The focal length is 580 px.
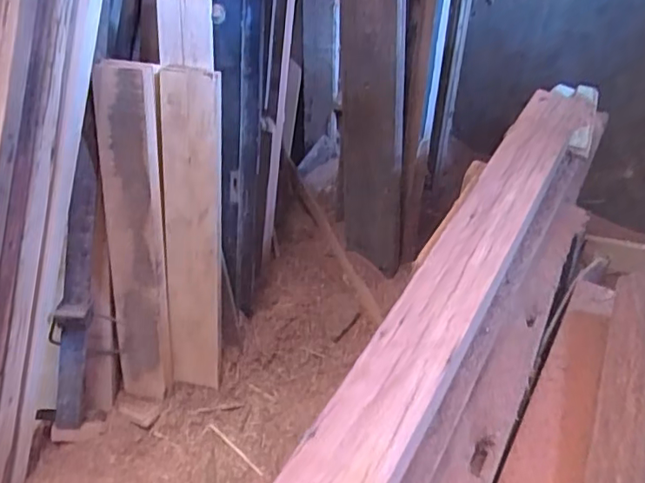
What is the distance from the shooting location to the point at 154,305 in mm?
1266

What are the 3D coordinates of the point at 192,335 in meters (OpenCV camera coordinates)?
(-0.302, 0.219, 1.348)

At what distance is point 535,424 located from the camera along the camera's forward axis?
0.73m

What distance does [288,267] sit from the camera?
1.65 metres

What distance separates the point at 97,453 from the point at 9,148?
0.71 meters

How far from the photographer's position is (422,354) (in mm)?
548

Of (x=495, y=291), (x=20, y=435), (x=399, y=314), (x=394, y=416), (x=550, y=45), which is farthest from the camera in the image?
(x=550, y=45)

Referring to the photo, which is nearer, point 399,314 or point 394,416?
point 394,416

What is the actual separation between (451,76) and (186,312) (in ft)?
3.02

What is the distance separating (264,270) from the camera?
1612 millimetres

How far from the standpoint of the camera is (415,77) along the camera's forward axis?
4.654 ft

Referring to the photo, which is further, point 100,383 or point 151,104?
point 100,383

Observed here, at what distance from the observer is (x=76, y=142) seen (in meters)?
1.18

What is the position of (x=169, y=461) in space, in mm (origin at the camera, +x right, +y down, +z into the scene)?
(-345, 496, 1307)

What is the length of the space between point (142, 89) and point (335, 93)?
738 millimetres

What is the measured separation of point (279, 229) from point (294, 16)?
62.0 cm

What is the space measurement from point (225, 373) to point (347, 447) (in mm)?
978

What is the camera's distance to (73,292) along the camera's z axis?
1281mm

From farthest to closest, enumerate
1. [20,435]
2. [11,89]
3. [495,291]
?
[20,435], [11,89], [495,291]

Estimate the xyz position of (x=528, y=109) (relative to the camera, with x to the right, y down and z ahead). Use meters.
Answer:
(0.333, -0.214, 0.929)

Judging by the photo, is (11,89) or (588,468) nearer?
(588,468)

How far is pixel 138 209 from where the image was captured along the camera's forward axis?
1187 millimetres

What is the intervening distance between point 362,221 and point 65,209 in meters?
0.72
